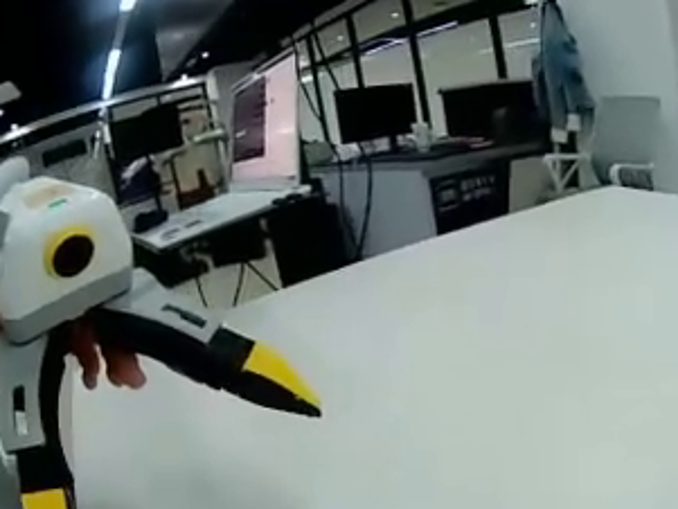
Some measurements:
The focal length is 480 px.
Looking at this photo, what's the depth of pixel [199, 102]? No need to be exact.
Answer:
4.7 m
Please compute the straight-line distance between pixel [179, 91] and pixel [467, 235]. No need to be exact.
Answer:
4.7 m
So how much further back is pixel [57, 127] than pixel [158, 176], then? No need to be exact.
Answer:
0.7 m
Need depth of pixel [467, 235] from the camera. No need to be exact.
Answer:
0.8 m
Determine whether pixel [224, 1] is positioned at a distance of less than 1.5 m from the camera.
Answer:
yes
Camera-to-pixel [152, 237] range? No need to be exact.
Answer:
0.8 m
